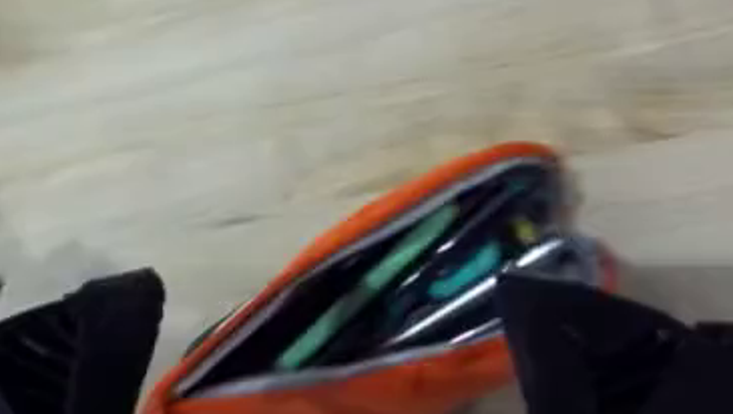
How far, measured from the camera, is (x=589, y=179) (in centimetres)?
37.5

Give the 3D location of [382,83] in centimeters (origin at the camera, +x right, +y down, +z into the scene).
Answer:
(0.9, -6.9, 41.5)

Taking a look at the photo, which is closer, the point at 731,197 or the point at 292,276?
the point at 292,276

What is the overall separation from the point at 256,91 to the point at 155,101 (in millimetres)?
68

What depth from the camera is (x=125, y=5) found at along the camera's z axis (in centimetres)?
47.2

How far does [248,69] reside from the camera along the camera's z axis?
439 mm

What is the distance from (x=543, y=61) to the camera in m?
0.394

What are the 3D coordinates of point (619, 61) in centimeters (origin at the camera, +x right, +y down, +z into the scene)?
(12.8, -7.4, 38.4)

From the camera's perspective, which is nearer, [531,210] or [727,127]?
[531,210]

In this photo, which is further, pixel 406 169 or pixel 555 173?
pixel 406 169

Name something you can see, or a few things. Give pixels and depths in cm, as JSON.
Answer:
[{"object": "darker pen", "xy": [470, 302], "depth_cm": 33.6}, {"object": "bag", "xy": [356, 336], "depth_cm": 34.4}, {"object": "green pen", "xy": [374, 276], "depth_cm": 34.3}]

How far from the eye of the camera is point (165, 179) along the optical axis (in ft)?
1.439

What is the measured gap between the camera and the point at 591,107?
0.382 metres

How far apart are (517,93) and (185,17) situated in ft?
0.691

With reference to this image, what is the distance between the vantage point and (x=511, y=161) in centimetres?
31.9

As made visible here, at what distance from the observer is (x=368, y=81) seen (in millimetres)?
417

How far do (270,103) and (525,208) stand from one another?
0.561 ft

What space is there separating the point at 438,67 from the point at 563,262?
0.447 ft
